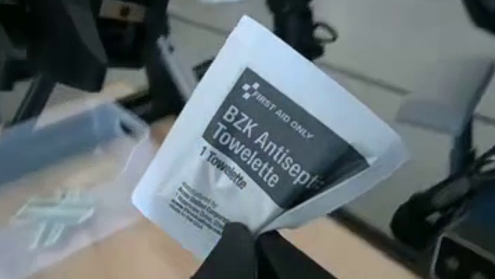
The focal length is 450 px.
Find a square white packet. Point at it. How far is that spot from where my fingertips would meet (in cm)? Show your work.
Where the fingertips would meet: pixel (260, 247), depth ≈ 11.0 cm
Square white packet: pixel (278, 149), depth ≈ 10.5 cm
Forward = object depth − fingertip depth = 10.5 − 11.0 = -0.5 cm
Right of the fingertips ≈ 0.4 cm
Down from the fingertips ≈ -2.4 cm
Distance = √(forward² + right² + down²) = √((-0.5)² + 0.4² + (-2.4)²) = 2.5 cm
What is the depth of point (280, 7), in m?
0.687
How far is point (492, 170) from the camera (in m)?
0.681
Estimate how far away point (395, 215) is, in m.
0.789
